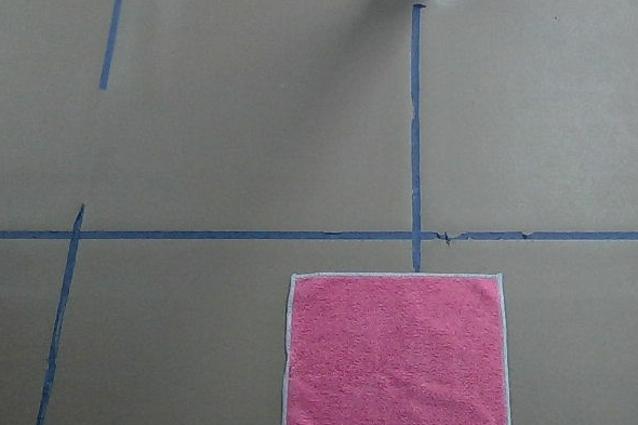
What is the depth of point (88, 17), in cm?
101.2
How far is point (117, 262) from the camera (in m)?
0.887
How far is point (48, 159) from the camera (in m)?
0.933
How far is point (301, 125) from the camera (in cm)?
94.7
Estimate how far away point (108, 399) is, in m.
0.825
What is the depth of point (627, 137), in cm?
94.8
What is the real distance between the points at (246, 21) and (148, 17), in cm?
12.6
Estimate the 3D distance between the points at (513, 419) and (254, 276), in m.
0.340
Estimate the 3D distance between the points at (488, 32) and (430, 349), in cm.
45.5
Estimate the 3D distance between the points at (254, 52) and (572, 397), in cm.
60.3
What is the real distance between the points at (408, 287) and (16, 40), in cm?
62.7
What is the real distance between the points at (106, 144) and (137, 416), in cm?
35.5
